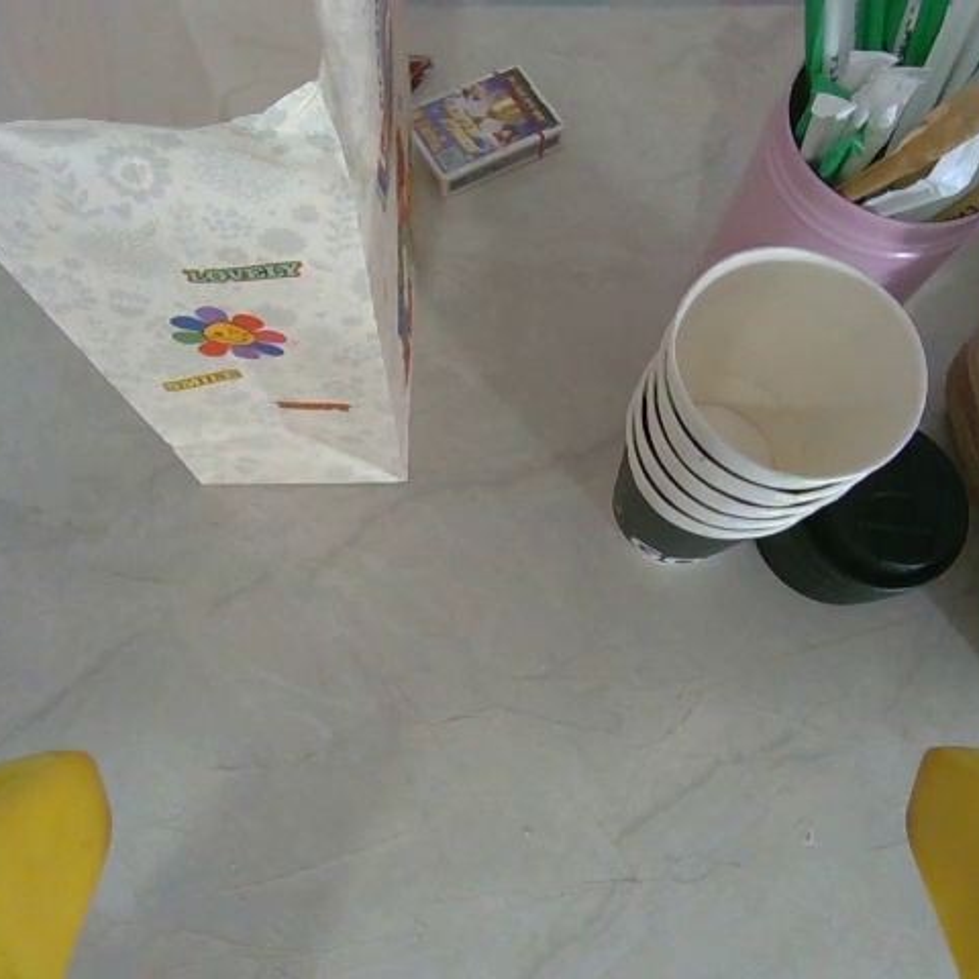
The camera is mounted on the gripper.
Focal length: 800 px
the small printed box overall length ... 3.4 inches
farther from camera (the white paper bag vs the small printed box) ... the small printed box
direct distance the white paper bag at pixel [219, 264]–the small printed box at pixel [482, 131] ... 11.9 inches
